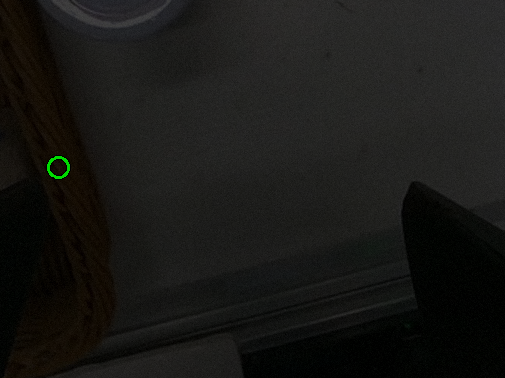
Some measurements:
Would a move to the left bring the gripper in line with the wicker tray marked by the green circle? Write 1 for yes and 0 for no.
1
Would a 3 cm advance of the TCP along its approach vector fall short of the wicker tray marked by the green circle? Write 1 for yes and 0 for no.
1
